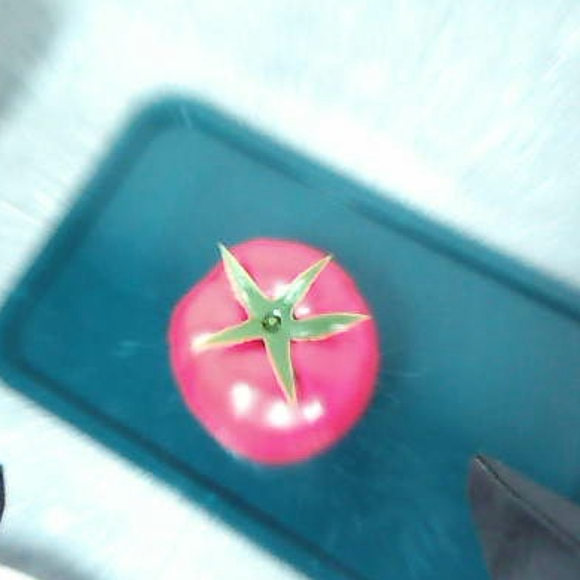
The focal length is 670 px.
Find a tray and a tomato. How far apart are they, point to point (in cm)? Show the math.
Tray: pixel (493, 411), depth ≈ 27.9 cm
Tomato: pixel (272, 350), depth ≈ 22.1 cm
Offset in the image plane ≈ 9.8 cm
Depth offset = 27.9 - 22.1 = 5.8 cm
Total distance = √(offset in the image plane² + depth offset²) = √(9.8² + 5.8²) = 11.4 cm
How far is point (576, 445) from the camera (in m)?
0.27
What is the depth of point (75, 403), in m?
0.29
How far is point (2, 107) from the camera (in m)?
0.34
